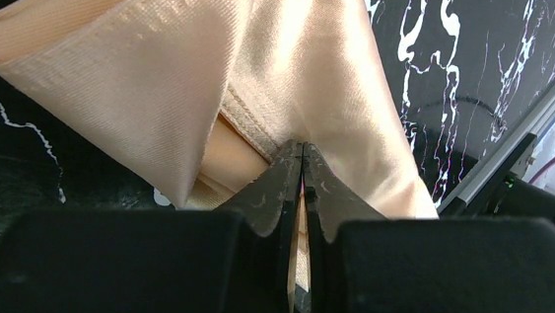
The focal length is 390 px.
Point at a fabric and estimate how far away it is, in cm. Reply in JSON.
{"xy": [207, 39], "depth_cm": 9.4}
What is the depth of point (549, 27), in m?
0.379
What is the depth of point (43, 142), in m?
0.093
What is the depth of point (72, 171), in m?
0.101
